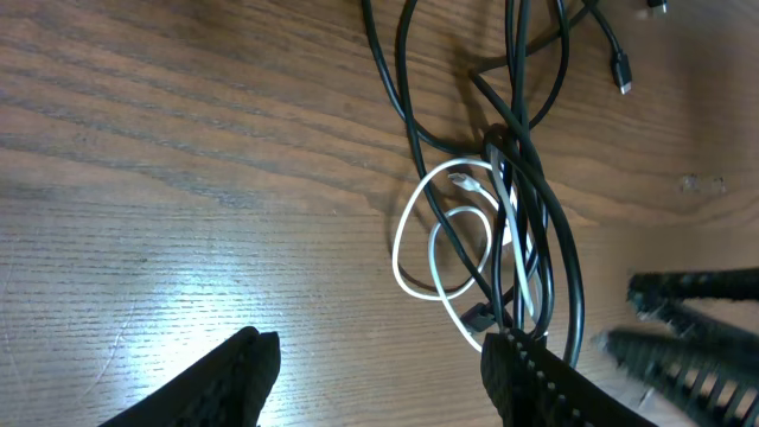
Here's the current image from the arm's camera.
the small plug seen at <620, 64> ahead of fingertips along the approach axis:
0.225m
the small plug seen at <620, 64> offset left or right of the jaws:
right by 0.173m
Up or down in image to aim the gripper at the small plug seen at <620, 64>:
up
